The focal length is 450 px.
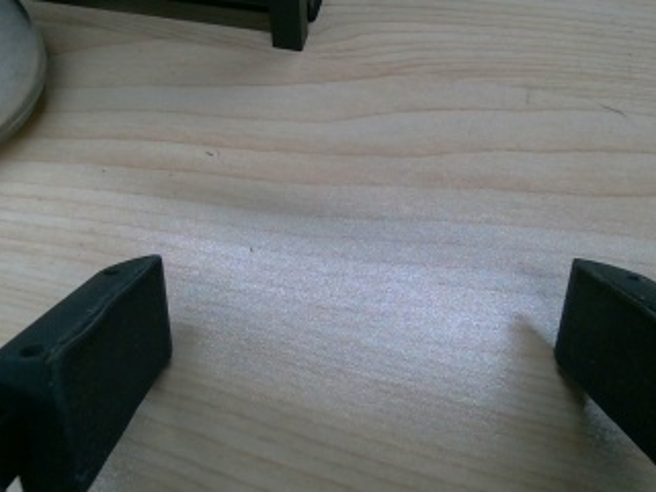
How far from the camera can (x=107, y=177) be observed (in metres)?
0.063

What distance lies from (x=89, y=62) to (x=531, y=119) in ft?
0.240

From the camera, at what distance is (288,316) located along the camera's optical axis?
53 millimetres

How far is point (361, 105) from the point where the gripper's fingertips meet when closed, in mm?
51

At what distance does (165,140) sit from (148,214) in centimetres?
1.3

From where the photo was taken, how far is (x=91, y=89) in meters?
0.071

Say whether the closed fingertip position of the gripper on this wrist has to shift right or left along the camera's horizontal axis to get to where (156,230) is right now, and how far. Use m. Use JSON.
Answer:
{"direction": "left", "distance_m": 0.030}

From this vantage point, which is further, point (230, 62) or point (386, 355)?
point (230, 62)

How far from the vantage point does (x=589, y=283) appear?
42 mm

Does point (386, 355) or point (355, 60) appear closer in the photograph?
point (386, 355)

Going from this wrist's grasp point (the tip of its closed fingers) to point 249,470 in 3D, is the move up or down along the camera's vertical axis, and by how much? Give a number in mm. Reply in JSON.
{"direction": "down", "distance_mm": 17}

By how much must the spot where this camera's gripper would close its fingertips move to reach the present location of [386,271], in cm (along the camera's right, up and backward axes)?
(0.0, 0.3, 5.6)

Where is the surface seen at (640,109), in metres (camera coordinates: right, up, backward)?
(0.050, 0.022, -0.071)

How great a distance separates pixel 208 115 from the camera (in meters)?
0.069

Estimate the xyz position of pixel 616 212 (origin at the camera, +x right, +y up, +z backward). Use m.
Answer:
(0.040, 0.005, -0.061)

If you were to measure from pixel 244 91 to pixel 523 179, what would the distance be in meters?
0.045

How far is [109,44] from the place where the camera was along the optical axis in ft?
0.252

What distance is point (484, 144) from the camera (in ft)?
0.219

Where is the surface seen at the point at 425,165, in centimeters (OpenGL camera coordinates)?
(1.4, 1.2, -6.5)

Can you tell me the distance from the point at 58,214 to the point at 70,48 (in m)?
0.035

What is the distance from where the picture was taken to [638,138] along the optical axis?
0.068 m

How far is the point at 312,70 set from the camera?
0.074 m
